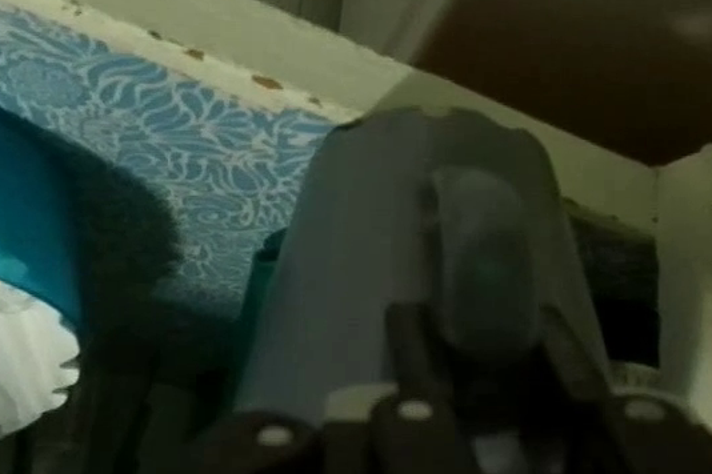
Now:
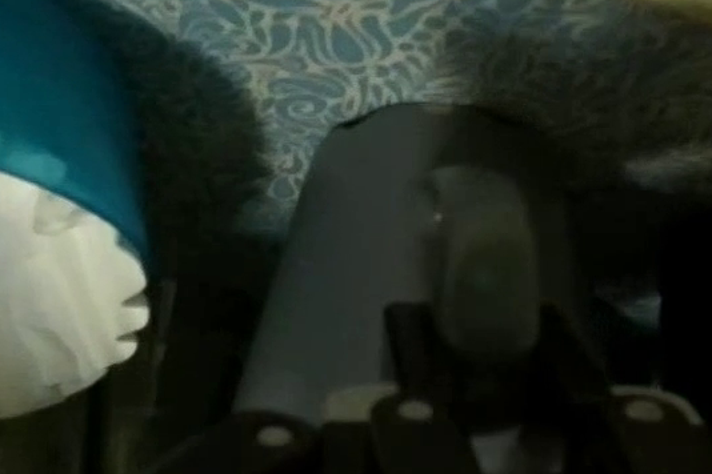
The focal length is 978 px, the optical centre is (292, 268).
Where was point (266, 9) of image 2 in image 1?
[183, 152]
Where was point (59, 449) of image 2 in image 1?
out of view
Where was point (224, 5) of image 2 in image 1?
[152, 147]
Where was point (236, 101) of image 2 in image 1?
[157, 207]
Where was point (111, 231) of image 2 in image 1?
[55, 313]
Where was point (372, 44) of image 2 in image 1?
[262, 180]
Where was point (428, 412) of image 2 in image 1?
on the gripper
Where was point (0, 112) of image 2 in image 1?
out of view
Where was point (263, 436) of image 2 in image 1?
on the gripper
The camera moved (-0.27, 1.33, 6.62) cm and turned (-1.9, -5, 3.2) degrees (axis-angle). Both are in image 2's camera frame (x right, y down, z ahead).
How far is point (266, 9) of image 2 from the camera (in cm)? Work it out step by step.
Same point in image 1: (183, 152)
Lens distortion: small
With the camera's turn undone = (183, 152) rotated by (1.9, 5, -3.2) degrees = (261, 124)
Shift in y = 124 - 9 = 115 px
Pixels from centre = 124 - 268 = -144 px
Depth = (focal length × move down - pixels from centre × move ahead) / shift = (978 × 1.33 - (-144) × 6.62) / 115 = (1300.74 - (-953.28)) / 115 = 2254.02 / 115 = 19.6 cm
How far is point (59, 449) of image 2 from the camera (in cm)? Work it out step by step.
Same point in image 1: out of view, so can't triangulate
Depth by eye ≈ 30.7 cm
